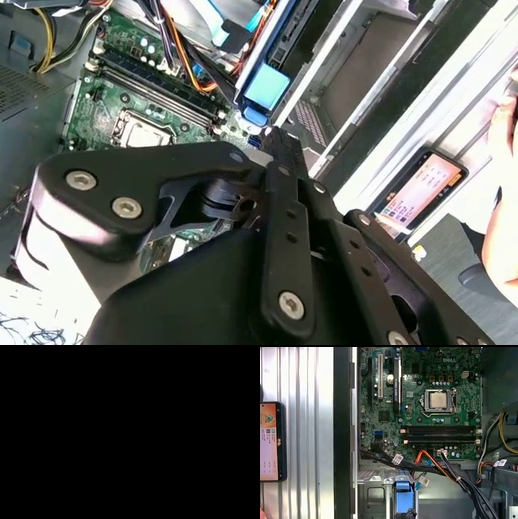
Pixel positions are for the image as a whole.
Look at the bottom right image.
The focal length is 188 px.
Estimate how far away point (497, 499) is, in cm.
38.6
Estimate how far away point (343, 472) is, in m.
0.220
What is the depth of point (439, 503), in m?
0.397
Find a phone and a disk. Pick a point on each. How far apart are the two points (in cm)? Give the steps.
Phone: pixel (264, 441), depth ≈ 38.2 cm
Disk: pixel (403, 505), depth ≈ 23.8 cm
Difference across the image ≈ 29.2 cm
Depth difference = 38.2 − 23.8 = 14.4 cm
Distance = √(difference across the image² + depth difference²) = √(29.2² + 14.4²) = 32.6 cm
